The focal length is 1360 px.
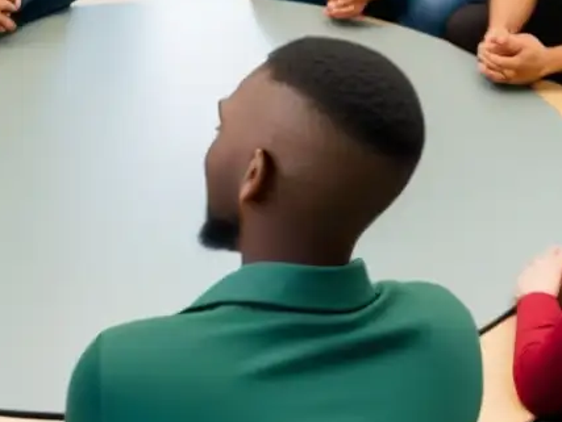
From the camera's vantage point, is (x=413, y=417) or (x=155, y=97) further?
(x=155, y=97)

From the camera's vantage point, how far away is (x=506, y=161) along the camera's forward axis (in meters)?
2.35

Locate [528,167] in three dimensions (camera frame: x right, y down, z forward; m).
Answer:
(0.41, -0.07, 2.33)

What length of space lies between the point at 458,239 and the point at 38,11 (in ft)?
4.27

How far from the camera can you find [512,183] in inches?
89.4

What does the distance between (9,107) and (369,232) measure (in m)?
0.78

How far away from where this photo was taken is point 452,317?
4.37 ft

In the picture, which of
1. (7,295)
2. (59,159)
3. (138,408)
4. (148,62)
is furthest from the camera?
(148,62)

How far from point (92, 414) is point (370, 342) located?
0.88ft

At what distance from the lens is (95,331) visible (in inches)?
70.2

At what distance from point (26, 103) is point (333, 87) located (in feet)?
4.25

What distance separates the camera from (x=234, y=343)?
1216 mm

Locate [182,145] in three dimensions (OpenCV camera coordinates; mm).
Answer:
(-167, -112, 2306)

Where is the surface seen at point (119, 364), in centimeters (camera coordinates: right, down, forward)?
(-14, 14, 122)

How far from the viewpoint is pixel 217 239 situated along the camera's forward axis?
6.48ft

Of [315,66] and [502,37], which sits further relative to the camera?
[502,37]

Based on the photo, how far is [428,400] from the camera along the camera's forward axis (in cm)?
128

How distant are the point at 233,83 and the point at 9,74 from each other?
45 cm

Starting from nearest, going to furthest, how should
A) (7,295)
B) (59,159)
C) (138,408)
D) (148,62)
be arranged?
(138,408) < (7,295) < (59,159) < (148,62)

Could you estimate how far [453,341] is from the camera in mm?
1316

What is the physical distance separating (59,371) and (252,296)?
21.5 inches

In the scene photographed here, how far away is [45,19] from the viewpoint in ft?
9.71

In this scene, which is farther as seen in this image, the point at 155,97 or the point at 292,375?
the point at 155,97
